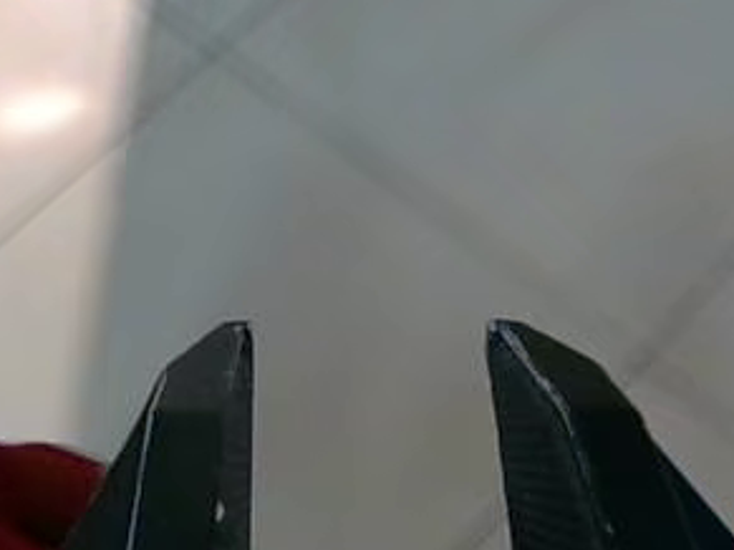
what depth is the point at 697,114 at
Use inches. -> Approx. 36.0 in.
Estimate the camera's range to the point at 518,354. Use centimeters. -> Approx. 10.4 cm.
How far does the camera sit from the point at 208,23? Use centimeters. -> Approx. 108.8 cm.
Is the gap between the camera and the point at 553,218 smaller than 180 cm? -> Yes.
